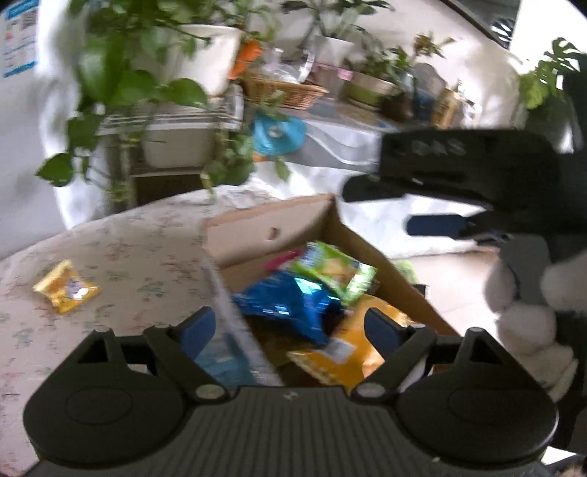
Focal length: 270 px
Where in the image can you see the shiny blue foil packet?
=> (290, 305)
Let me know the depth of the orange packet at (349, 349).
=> 192 mm
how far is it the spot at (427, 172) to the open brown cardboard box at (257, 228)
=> 248 mm
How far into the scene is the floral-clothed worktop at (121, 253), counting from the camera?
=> 342 mm
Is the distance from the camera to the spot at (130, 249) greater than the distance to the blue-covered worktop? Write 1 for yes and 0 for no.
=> I don't see any blue-covered worktop in this image.
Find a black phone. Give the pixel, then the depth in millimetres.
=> I can't tell, because I don't see any black phone.
